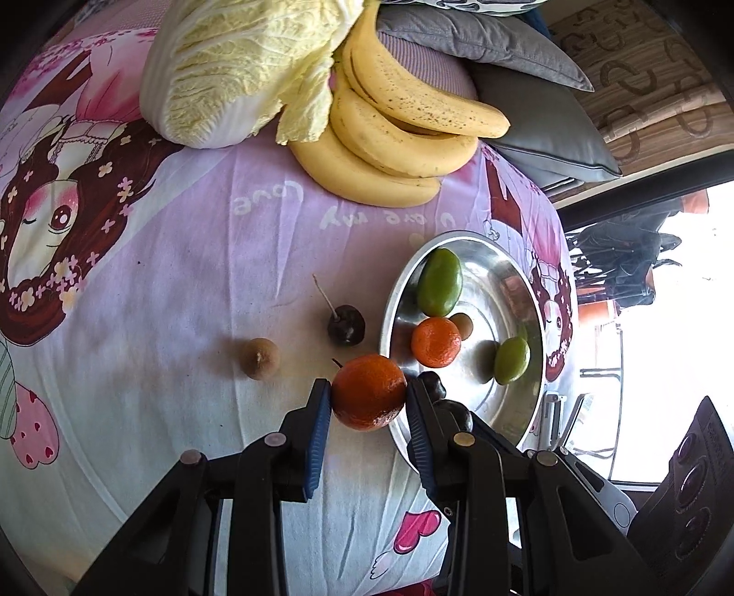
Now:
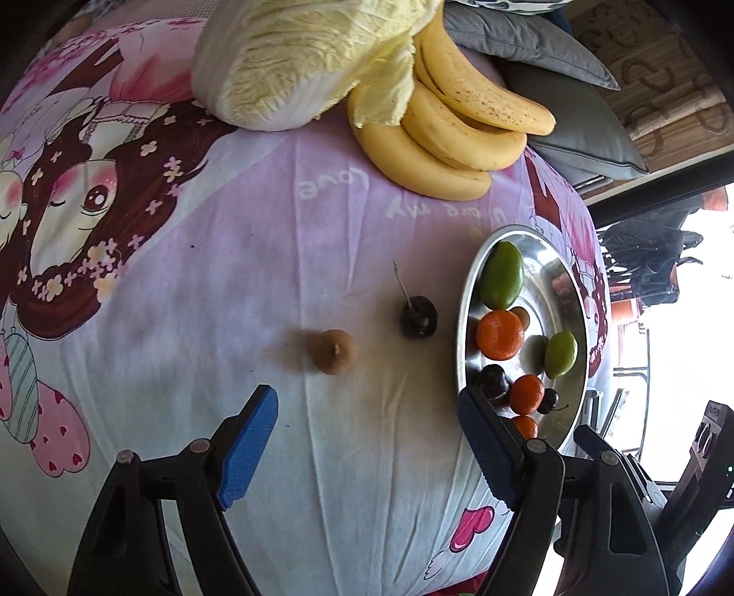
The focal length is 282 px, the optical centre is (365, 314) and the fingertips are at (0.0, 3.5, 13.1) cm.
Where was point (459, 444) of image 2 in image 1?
[394, 450]
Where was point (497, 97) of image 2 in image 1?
[436, 102]
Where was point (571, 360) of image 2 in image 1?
[523, 365]
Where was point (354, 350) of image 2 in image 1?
[277, 358]
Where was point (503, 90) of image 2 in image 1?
[445, 94]
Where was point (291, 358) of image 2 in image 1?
[223, 365]
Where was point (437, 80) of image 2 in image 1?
[368, 89]
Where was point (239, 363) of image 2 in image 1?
[177, 369]
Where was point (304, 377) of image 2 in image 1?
[234, 382]
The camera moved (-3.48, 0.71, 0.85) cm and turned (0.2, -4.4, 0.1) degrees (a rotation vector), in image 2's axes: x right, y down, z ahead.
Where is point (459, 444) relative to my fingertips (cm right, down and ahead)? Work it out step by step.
Match in image 1: (394, 450)
Lens distortion: too large to triangulate
Depth by eye ~ 19.8 cm
Right of the camera ~ 7.4 cm
Down from the camera ~ 10.3 cm
From the fingertips = (right, down, depth) - fingertips = (7.4, 10.3, 19.8) - (0.0, 3.5, 13.1) = (7.4, 6.8, 6.7) cm
Would the fingertips close on that exact spot? no
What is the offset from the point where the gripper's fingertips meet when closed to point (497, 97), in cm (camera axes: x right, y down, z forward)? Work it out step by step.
Match in image 1: (436, 102)
Lens distortion: too large to triangulate
Depth by eye ~ 14.5 cm
Right of the camera ~ 9.8 cm
Down from the camera ~ -16.2 cm
From the fingertips = (right, down, depth) - fingertips = (9.8, -16.2, 14.5) - (0.0, 3.5, 13.1) = (9.8, -19.7, 1.4) cm
Would the fingertips close on that exact spot? no
